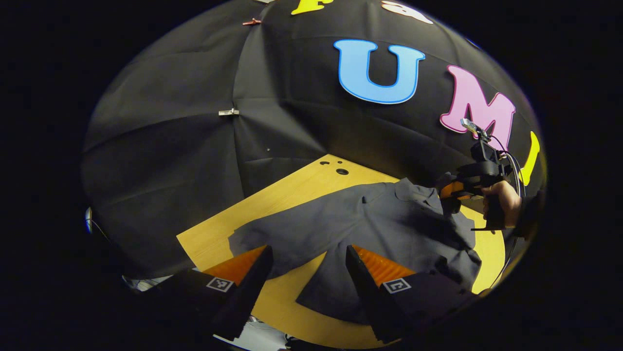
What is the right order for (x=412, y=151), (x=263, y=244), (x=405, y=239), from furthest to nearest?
(x=412, y=151)
(x=405, y=239)
(x=263, y=244)

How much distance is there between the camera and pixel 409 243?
314 mm

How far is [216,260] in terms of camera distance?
0.23 meters

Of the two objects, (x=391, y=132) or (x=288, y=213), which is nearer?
(x=288, y=213)

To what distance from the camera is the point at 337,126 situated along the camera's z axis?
641 millimetres

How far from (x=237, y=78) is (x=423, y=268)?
103.8 cm

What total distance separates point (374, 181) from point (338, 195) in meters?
0.22

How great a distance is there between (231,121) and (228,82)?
232mm

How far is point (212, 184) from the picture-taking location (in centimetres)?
64.9

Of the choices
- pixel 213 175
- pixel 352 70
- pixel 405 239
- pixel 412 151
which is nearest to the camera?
pixel 405 239

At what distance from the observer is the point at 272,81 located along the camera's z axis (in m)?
0.61

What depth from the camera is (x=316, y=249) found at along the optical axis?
29.8cm

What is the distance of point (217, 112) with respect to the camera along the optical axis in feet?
1.82

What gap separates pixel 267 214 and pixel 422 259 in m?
0.42

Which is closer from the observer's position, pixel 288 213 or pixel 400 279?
pixel 400 279

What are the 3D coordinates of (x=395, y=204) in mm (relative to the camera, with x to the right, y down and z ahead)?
(282, 95, 464)

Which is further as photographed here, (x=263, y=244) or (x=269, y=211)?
(x=269, y=211)

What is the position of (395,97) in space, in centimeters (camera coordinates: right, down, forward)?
(29.2, -32.5, 41.2)

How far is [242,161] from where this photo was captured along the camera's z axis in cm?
71.4

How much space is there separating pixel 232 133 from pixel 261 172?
274mm

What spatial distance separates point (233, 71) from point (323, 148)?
2.147 ft

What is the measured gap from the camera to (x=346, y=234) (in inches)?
13.32

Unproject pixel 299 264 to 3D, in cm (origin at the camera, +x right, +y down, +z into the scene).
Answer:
(-2.3, 18.9, 26.6)
